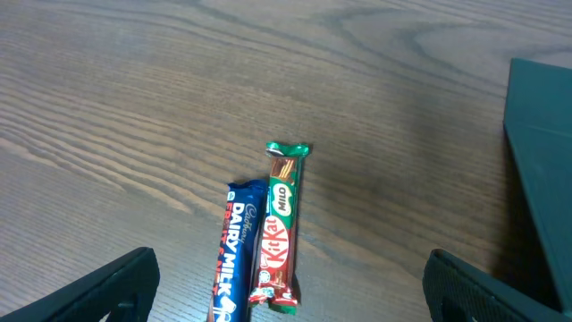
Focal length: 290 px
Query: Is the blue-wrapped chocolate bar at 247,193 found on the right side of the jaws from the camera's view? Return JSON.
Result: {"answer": false}
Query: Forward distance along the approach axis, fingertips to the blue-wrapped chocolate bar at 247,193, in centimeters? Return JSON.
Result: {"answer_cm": 14.3}
